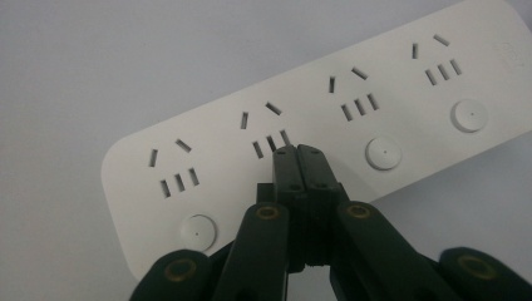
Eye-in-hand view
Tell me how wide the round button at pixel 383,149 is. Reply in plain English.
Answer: I'd say 1.4cm.
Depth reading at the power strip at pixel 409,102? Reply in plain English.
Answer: I'd estimate 12.0cm.
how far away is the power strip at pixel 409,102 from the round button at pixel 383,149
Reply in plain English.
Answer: Roughly 2.6cm in a straight line.
